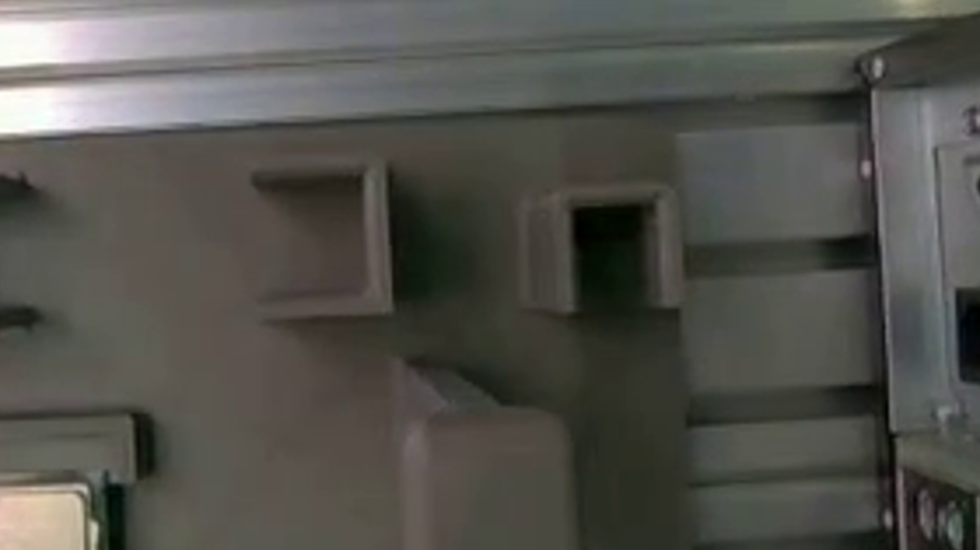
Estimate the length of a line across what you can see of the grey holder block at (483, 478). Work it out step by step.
Actual size: about 2.7 cm
Edges: (404, 482), (572, 474)
Size in pixels = sqrt((572 - 404)^2 + (482 - 474)^2) = 168 px
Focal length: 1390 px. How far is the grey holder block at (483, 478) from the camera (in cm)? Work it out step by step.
Distance from the camera = focal length * actual size / size in pixels = 1390 * 2.7 / 168 = 22.3 cm
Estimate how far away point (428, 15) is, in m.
0.376
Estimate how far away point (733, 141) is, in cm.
37.6
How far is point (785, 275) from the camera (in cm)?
37.5
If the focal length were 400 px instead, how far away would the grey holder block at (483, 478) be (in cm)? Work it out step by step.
Distance from the camera = focal length * actual size / size in pixels = 400 * 2.7 / 168 = 6.4 cm
